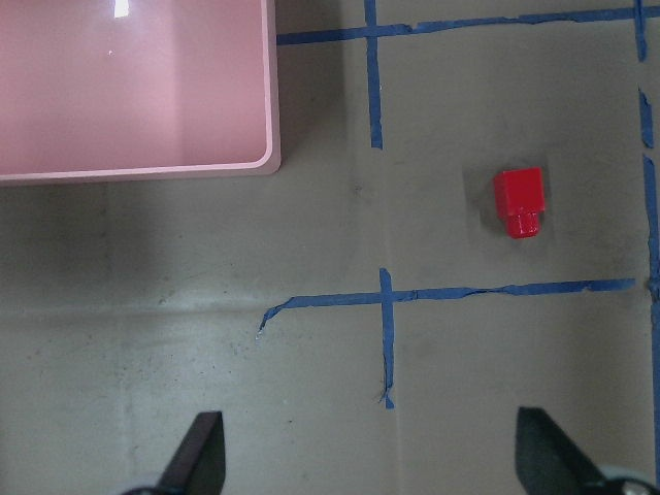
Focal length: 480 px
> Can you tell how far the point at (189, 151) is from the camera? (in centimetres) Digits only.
43.6
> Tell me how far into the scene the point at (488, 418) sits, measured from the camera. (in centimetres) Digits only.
43.2
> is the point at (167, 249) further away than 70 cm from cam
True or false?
false
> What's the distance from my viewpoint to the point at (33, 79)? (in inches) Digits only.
17.3
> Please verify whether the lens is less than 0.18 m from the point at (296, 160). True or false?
false
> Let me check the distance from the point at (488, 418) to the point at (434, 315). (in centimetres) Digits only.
10.5
